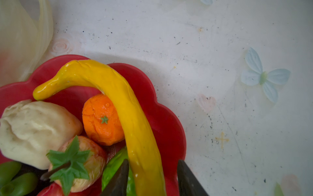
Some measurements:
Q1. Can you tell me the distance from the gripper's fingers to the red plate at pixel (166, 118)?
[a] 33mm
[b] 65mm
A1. b

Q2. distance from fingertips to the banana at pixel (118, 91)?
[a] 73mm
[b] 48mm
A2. a

